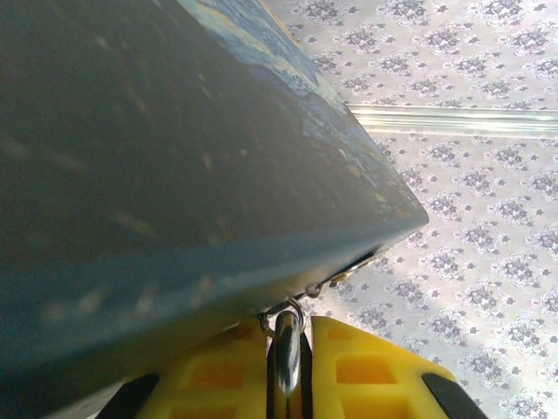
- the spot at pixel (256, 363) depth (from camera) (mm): 67
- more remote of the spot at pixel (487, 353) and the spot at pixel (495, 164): spot at pixel (495, 164)
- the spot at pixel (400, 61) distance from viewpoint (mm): 558
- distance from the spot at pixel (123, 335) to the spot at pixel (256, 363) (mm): 32
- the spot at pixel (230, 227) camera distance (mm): 54
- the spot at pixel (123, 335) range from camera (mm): 43
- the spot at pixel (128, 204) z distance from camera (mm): 44
